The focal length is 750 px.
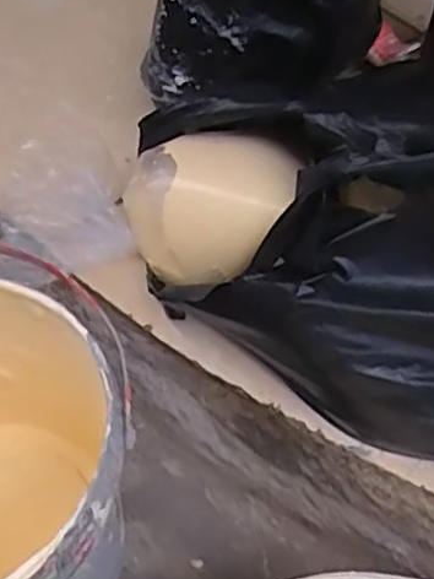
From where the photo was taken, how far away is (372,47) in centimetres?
59.2

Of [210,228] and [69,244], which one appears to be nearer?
[210,228]

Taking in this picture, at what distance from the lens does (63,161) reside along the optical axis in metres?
0.49

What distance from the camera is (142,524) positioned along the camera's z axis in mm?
544

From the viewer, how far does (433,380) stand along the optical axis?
0.39m

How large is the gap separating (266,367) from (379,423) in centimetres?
6.8

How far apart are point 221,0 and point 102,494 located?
0.956 feet

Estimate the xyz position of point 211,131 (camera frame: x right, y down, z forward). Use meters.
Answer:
(-0.003, -0.098, 0.462)

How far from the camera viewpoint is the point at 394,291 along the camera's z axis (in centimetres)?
37.5

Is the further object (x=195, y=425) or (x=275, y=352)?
(x=195, y=425)

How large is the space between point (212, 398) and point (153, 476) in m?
0.10

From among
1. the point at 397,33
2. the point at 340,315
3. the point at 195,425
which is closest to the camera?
the point at 340,315

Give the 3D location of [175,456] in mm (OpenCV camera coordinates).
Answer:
(-31, 125, 575)

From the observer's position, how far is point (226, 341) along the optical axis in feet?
1.46

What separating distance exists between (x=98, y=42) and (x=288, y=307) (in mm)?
367

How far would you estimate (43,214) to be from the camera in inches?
19.58

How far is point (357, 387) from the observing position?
0.40 metres

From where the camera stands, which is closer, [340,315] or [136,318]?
[340,315]

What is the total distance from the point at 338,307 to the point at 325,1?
0.20m

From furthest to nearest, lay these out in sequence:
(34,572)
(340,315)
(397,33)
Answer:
(397,33), (340,315), (34,572)

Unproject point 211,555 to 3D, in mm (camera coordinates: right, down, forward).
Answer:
(-4, 181, 530)

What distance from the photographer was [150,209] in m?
0.46

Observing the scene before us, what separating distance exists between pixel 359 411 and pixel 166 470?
0.20 metres
